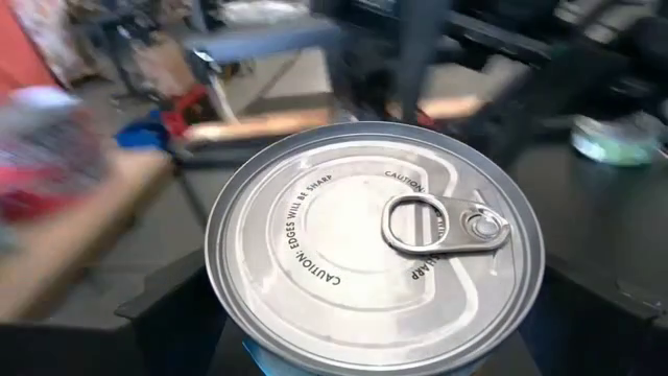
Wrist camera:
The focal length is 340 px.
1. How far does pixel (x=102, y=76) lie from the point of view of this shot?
About 439.1 centimeters
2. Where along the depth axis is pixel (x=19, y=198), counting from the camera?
About 21.0 centimeters
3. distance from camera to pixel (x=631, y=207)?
About 33.1 centimeters
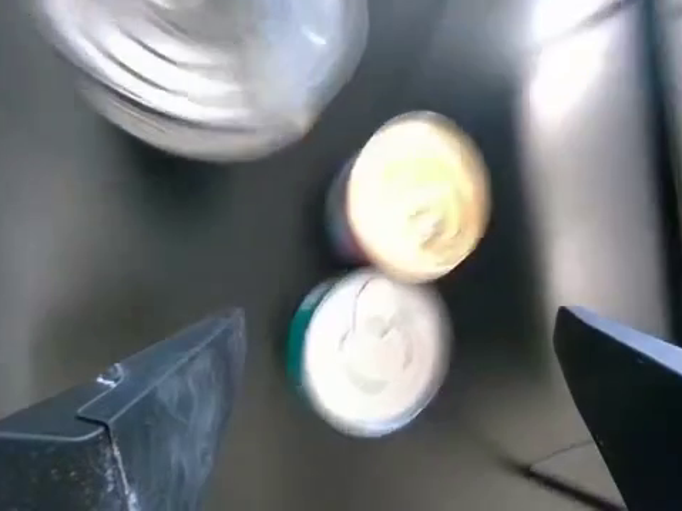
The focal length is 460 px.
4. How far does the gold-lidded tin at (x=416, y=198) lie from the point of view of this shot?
About 25.7 centimeters
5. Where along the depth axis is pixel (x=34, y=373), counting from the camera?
About 21.8 centimeters
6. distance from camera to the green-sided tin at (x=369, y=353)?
About 25.2 centimeters
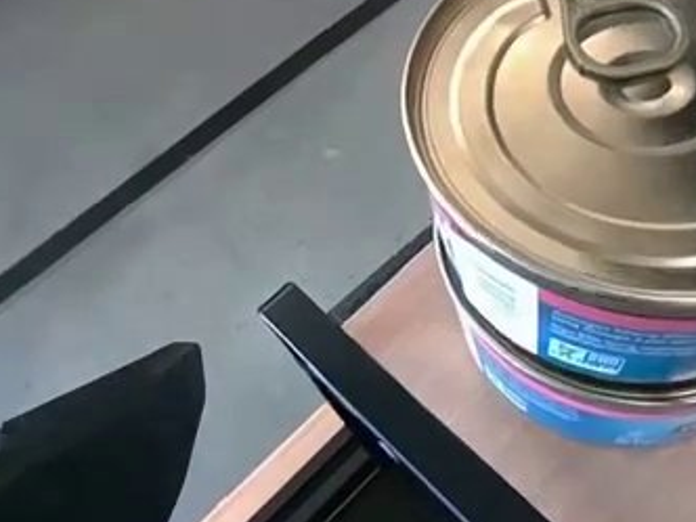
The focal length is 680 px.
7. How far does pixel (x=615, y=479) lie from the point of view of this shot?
About 15.8 centimeters
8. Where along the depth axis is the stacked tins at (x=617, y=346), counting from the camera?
About 11.1 centimeters
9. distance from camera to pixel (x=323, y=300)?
About 132.4 centimeters
